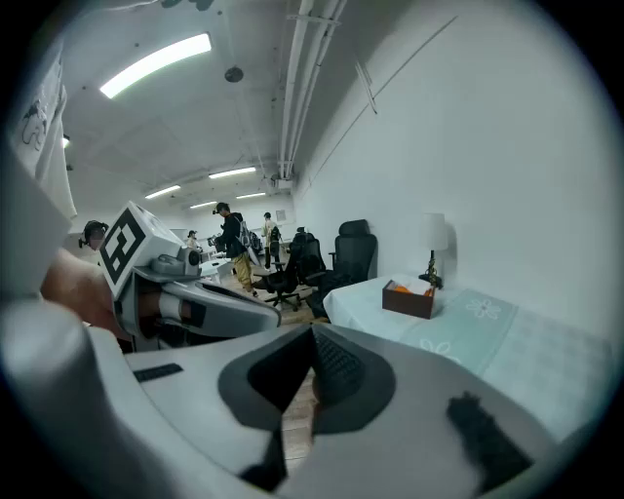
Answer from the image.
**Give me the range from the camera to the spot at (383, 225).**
1174 millimeters.

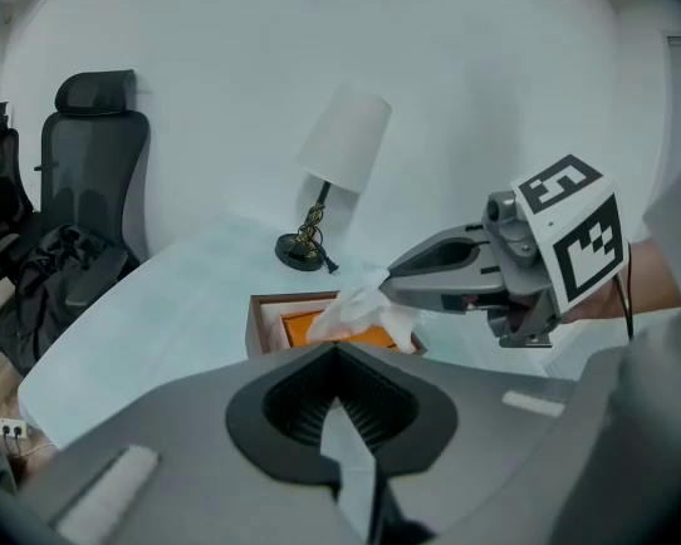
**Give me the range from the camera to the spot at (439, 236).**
177 millimeters.

